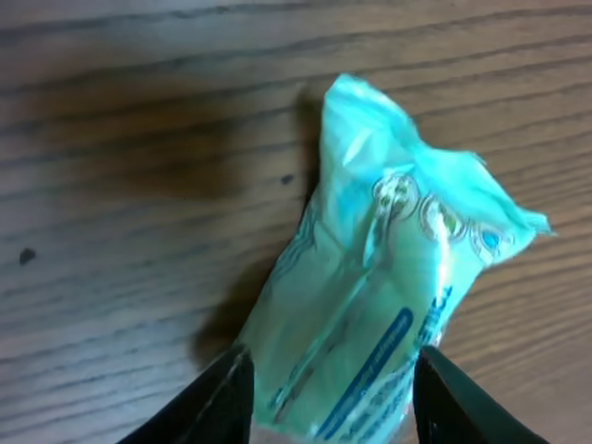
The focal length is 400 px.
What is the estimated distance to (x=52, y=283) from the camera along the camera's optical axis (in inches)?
4.86

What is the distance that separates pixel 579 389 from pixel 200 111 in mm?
273

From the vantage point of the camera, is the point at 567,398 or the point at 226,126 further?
the point at 567,398

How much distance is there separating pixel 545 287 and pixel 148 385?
0.189 metres

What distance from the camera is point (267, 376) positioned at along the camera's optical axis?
0.122 meters

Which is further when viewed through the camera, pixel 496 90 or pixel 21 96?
pixel 496 90

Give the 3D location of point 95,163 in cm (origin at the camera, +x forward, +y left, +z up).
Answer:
(11.7, 5.6, 1.6)

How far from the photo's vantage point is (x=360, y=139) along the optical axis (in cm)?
10.8

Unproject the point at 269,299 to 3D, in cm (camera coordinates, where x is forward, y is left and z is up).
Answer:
(13.5, 0.9, -2.6)

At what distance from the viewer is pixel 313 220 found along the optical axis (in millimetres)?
130

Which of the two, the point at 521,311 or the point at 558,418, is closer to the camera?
the point at 521,311

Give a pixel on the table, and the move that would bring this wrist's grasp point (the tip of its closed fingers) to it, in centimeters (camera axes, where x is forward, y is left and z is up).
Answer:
(90, 185), offset (2.4, 6.6, 4.5)

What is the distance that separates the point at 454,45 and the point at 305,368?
4.78 inches

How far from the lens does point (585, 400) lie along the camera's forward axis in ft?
0.795

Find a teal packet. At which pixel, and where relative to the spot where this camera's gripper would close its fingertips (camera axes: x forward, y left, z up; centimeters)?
(371, 271), offset (1.4, -1.3, 2.1)

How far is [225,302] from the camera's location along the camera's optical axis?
0.467 feet

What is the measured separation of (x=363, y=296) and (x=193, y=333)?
6.6cm

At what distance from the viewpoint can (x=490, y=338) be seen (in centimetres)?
19.4

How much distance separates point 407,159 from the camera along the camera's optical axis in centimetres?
10.5
